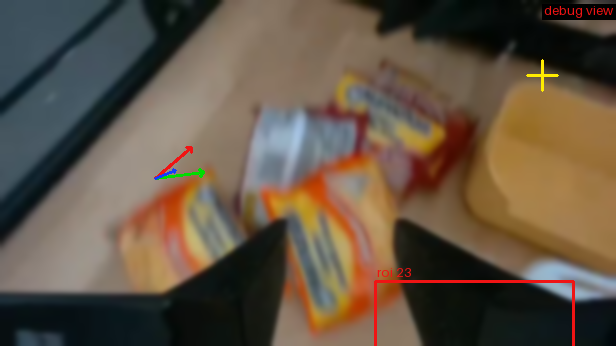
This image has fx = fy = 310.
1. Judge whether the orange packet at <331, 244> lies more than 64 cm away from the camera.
no
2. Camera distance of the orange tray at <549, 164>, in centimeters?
35.6
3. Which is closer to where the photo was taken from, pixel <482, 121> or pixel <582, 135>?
pixel <582, 135>
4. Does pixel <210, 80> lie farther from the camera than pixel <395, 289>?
yes
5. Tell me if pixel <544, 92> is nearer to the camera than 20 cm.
no
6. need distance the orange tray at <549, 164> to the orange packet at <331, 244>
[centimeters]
28.0
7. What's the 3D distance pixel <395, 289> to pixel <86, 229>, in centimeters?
32.4
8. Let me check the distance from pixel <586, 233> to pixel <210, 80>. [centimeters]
47.1
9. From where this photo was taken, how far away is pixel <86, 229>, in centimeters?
33.0
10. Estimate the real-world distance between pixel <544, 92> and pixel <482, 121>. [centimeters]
8.1
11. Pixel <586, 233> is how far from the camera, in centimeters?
32.6
